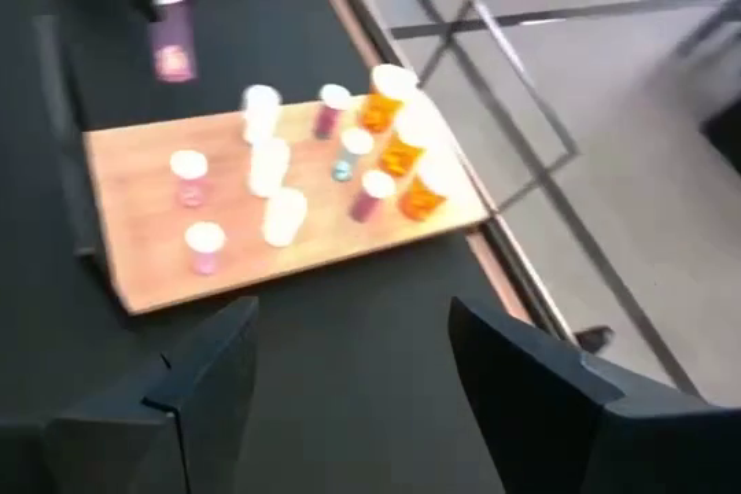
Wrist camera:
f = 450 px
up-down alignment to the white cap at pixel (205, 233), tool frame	down by 61 mm
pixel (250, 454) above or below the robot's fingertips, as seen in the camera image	below
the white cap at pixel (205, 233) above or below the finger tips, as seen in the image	above
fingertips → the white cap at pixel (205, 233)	277 mm
